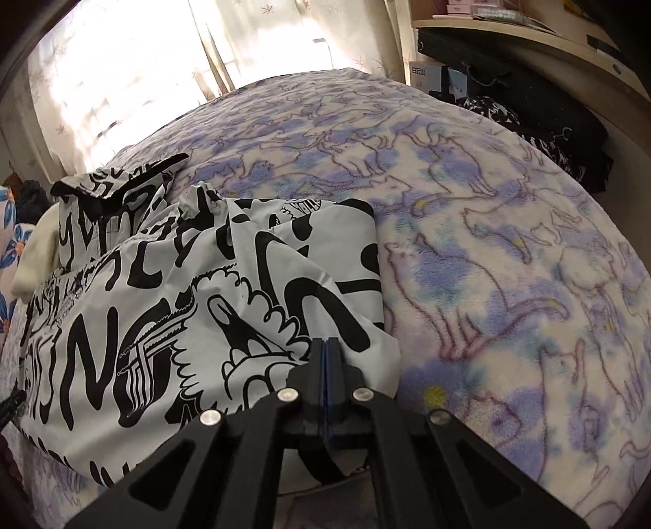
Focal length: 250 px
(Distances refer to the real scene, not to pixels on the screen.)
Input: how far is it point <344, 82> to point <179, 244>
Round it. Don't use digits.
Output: sixty-one centimetres
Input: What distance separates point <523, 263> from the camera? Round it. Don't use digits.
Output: fifteen centimetres
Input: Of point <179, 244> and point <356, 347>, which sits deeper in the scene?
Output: point <179, 244>
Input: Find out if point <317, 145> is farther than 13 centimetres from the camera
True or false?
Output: true
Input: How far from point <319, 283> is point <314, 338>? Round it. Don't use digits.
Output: three centimetres
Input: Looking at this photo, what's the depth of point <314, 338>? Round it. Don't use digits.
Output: twelve centimetres
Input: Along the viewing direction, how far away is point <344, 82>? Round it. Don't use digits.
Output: fifty centimetres
